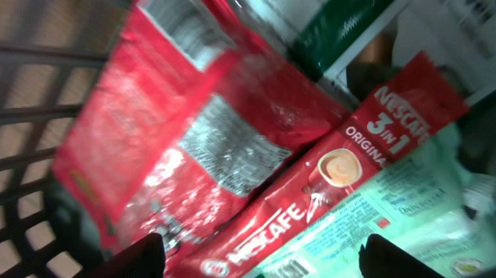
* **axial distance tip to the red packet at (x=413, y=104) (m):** 0.028
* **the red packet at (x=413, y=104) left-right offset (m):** 0.058 right
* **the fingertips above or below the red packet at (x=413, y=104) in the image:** below
